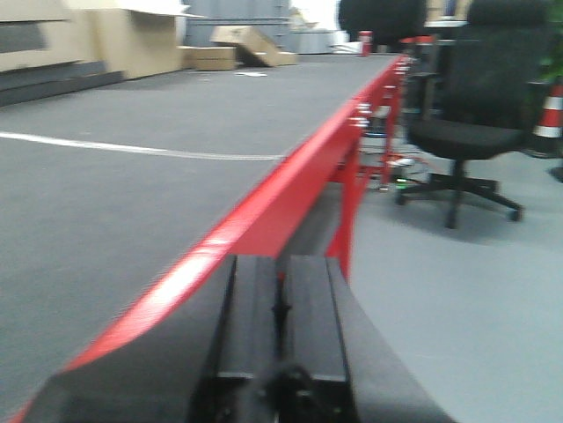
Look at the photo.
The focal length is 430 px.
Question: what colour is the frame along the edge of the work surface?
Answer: red

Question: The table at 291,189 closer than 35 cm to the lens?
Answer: No.

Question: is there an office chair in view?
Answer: yes, there is

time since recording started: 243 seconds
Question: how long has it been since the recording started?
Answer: 243 seconds

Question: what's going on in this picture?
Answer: a dark gripper is by the edge of a long grey work surface with a red frame, with cardboard boxes at the far end and a black office chair off to the right.

